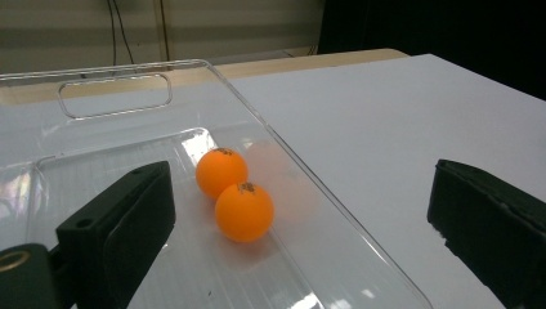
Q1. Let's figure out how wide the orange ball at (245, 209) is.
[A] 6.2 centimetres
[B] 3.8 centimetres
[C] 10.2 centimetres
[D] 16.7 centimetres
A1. B

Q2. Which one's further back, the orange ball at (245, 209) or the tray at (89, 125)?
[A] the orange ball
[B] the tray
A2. B

